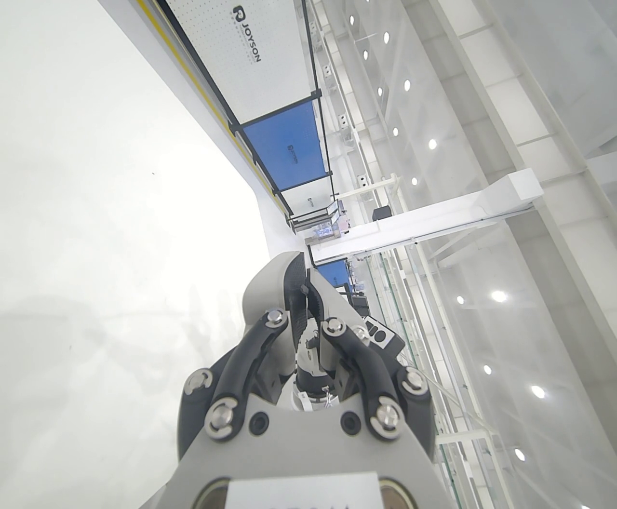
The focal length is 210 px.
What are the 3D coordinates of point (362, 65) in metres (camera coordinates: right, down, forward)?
(1.339, -4.328, 4.784)

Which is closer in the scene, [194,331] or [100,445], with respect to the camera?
[100,445]

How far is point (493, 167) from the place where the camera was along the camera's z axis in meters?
3.132

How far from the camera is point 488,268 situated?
3.456 meters

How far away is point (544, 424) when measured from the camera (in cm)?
299.5

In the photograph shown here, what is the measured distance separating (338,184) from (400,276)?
250.1cm

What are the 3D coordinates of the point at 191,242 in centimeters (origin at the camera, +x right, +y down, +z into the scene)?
(-17.4, -2.5, 33.5)

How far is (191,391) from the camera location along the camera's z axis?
0.236 feet

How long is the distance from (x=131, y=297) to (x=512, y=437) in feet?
18.684

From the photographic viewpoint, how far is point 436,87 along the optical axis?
355.0cm

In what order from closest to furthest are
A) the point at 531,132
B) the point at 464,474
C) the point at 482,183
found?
the point at 531,132 < the point at 482,183 < the point at 464,474

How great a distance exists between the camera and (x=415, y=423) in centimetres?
6.3

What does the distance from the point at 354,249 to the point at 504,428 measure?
3.923m

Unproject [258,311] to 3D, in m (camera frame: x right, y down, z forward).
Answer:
(-0.022, 0.026, 0.106)

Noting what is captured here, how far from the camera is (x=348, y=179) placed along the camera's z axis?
4.682m

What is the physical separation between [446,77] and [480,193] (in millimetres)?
2108

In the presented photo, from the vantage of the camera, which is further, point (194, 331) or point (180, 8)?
point (180, 8)

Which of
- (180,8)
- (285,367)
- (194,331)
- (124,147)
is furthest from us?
(180,8)

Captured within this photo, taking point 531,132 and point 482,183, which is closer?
point 531,132

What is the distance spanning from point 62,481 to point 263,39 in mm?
2094

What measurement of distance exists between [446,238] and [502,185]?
153.1 cm

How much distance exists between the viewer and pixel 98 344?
0.604 ft

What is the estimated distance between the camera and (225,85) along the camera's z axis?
163.3 centimetres
